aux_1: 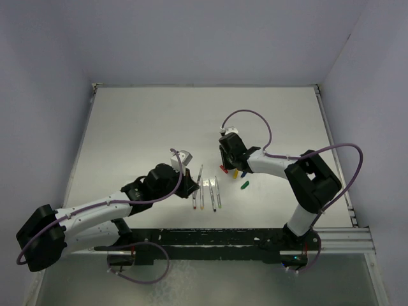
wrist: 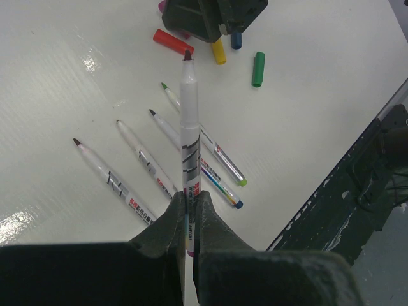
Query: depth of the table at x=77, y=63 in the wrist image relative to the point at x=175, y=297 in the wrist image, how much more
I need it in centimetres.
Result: 14.3
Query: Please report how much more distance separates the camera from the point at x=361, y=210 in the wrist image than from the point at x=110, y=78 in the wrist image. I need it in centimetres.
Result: 13.4
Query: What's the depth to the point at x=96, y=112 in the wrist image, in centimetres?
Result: 21.4
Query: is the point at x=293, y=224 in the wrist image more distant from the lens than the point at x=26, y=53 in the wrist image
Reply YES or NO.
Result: YES.
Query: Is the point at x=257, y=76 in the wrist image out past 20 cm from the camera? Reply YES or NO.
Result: YES.
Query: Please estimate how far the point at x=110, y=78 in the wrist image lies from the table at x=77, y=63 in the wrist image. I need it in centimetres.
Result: 2.9
